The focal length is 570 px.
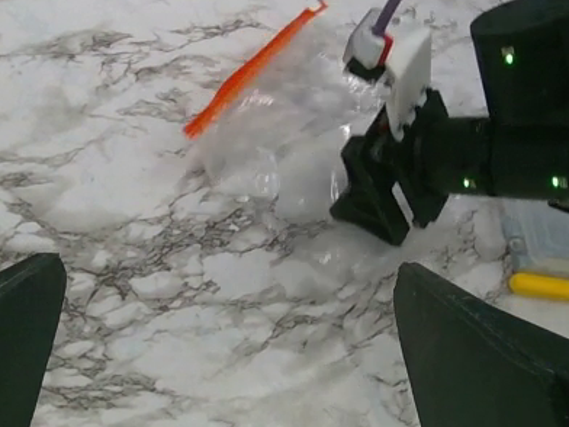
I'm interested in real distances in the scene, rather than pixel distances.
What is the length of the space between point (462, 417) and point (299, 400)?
0.336 metres

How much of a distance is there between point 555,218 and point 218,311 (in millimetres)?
327

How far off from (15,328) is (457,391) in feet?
0.294

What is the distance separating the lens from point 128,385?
0.394 metres

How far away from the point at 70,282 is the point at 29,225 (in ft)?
0.192

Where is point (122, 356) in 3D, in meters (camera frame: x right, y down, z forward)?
(-0.117, 0.103, 0.402)

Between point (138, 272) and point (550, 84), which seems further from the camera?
point (138, 272)

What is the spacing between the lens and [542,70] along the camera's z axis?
0.319 m

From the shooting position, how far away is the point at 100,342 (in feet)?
1.323

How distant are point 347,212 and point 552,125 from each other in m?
0.185

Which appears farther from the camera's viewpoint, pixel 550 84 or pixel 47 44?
pixel 47 44

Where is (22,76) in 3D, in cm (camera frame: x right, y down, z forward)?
(-23.9, -12.5, 50.0)

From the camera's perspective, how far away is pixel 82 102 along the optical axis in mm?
503

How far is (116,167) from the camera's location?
47.9cm

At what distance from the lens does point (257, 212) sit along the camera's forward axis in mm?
495

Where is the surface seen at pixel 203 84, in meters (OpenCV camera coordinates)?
(-0.080, -0.126, 0.553)

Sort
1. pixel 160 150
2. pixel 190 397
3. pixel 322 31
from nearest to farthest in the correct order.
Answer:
pixel 190 397 < pixel 160 150 < pixel 322 31

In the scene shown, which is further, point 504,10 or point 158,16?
point 158,16

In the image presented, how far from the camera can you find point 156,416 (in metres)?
0.389

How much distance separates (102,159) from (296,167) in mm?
176

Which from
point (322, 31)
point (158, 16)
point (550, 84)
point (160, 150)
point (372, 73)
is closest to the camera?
point (550, 84)

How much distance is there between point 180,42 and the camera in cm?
57.3

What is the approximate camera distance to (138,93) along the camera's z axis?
52.6 centimetres
